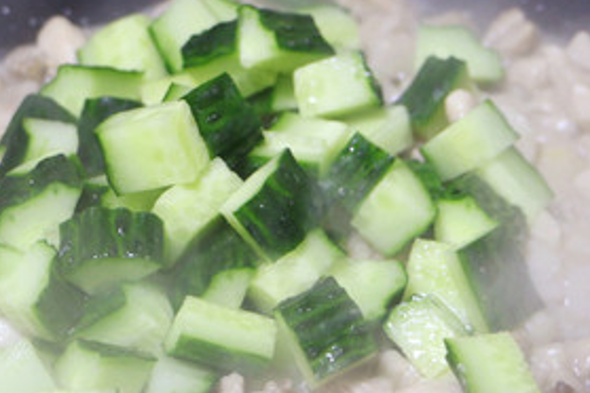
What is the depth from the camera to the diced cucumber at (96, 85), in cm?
55.2
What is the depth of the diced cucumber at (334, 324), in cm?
48.3
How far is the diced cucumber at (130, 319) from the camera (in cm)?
49.1
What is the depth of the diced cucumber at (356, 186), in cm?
51.5
